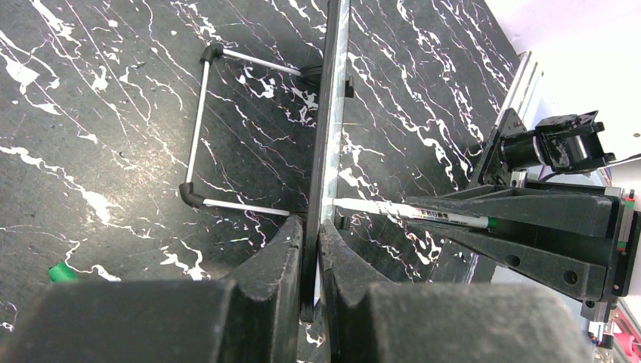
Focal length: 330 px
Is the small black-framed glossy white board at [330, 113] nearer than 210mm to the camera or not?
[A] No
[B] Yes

[B]

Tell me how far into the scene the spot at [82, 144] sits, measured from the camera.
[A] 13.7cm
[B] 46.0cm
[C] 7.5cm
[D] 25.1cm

[D]

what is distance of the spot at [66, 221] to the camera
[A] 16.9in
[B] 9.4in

[B]

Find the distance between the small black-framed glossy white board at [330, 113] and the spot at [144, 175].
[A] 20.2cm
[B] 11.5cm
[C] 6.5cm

[A]

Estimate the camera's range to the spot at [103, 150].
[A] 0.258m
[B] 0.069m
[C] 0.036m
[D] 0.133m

[A]

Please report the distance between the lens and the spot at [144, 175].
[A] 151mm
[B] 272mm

[B]

